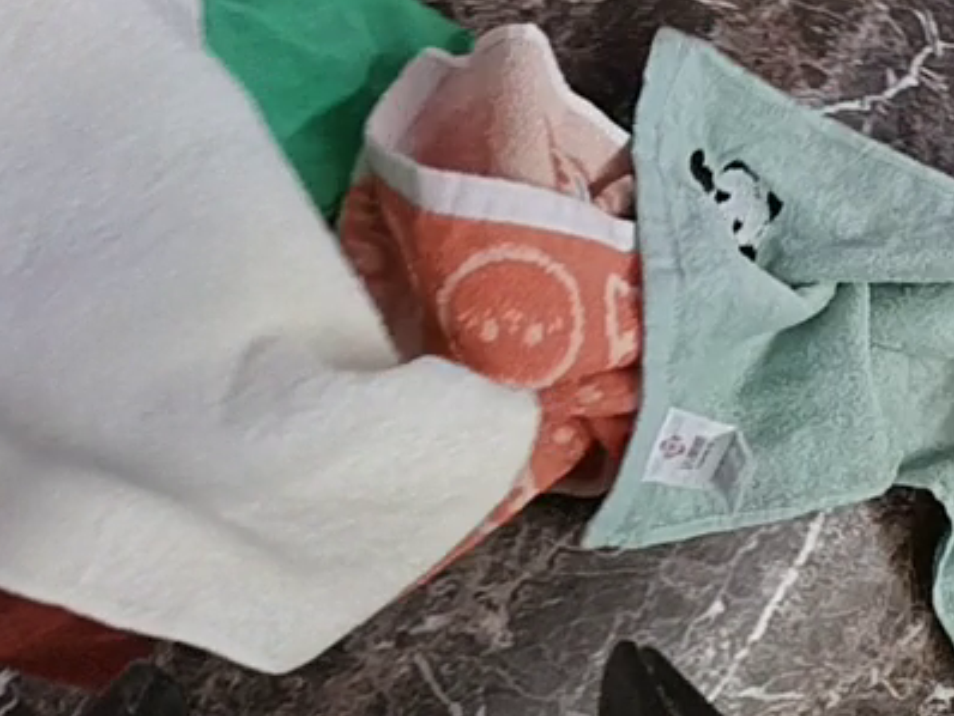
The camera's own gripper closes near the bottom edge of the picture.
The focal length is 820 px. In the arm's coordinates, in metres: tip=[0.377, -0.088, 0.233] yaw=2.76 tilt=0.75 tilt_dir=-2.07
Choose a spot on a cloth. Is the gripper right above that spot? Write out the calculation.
Cloth: pixel (65, 336)
Spot straight below the gripper: (341, 602)
Gap right in the picture ≈ -0.067 m
Gap up in the picture ≈ 0.065 m
Picture right, in the arm's axes = (cos(yaw), sin(yaw)) = (cos(2.76), sin(2.76)) = (-0.928, 0.372)
Picture up, in the arm's axes = (-sin(yaw), cos(yaw)) = (-0.372, -0.928)
Move = gap right × picture right + gap up × picture up = -0.067 × (-0.928, 0.372) + 0.065 × (-0.372, -0.928) = (0.038, -0.085) m
Target = tip + move = (0.377, -0.088) + (0.038, -0.085) = (0.415, -0.173) m
Distance to move = √(0.038² + (-0.085)²) = 0.093 m
Lined up (within 0.02 m)? 0.093 ≥ 0.02, so no
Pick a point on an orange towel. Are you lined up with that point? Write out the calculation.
Orange towel: pixel (485, 223)
Spot straight below the gripper: (341, 602)
Gap right in the picture ≈ 0.046 m
Gap up in the picture ≈ 0.116 m
Picture right, in the arm's axes = (cos(yaw), sin(yaw)) = (cos(2.76), sin(2.76)) = (-0.928, 0.372)
Picture up, in the arm's axes = (-sin(yaw), cos(yaw)) = (-0.372, -0.928)
Move = gap right × picture right + gap up × picture up = 0.046 × (-0.928, 0.372) + 0.116 × (-0.372, -0.928) = (-0.086, -0.091) m
Target = tip + move = (0.377, -0.088) + (-0.086, -0.091) = (0.291, -0.179) m
Distance to move = √((-0.086)² + (-0.091)²) = 0.125 m
Lined up (within 0.02 m)? 0.125 ≥ 0.02, so no
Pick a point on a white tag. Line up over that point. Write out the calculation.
White tag: pixel (698, 451)
Spot straight below the gripper: (341, 602)
Gap right in the picture ≈ 0.134 m
Gap up in the picture ≈ 0.045 m
Picture right, in the arm's axes = (cos(yaw), sin(yaw)) = (cos(2.76), sin(2.76)) = (-0.928, 0.372)
Picture up, in the arm's axes = (-sin(yaw), cos(yaw)) = (-0.372, -0.928)
Move = gap right × picture right + gap up × picture up = 0.134 × (-0.928, 0.372) + 0.045 × (-0.372, -0.928) = (-0.141, 0.008) m
Target = tip + move = (0.377, -0.088) + (-0.141, 0.008) = (0.236, -0.080) m
Distance to move = √((-0.141)² + 0.008²) = 0.141 m
Lined up to begin with (within 0.02 m)? 0.141 ≥ 0.02, so no
